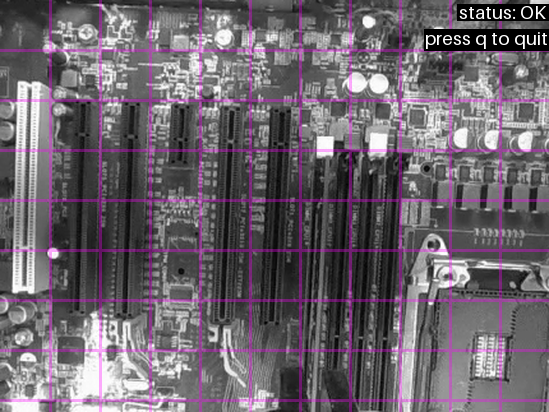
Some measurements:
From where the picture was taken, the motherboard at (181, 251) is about 0.214 m away.
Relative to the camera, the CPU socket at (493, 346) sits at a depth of 0.211 m.
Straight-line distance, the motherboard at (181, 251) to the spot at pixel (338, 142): 0.080 m.
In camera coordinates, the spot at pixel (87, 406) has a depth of 0.207 m.
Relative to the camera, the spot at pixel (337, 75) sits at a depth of 0.215 m.
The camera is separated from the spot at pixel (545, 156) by 0.214 m.
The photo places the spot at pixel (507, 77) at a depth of 0.209 m.
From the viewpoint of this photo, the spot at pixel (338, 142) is 0.209 m away.
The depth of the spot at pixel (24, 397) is 0.212 m.
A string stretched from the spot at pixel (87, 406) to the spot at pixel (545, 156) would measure 0.221 m.
